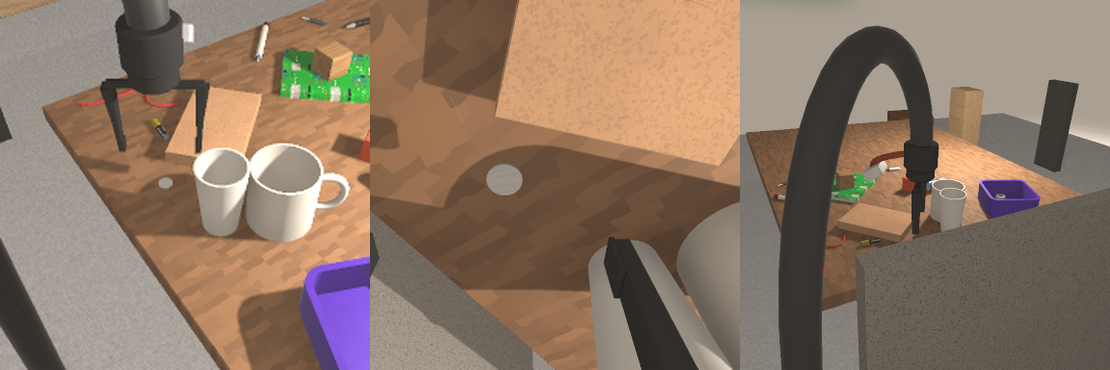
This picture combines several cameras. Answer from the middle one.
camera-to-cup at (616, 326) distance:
17 centimetres
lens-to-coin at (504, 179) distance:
18 centimetres
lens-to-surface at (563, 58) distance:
13 centimetres
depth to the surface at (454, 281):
23 centimetres
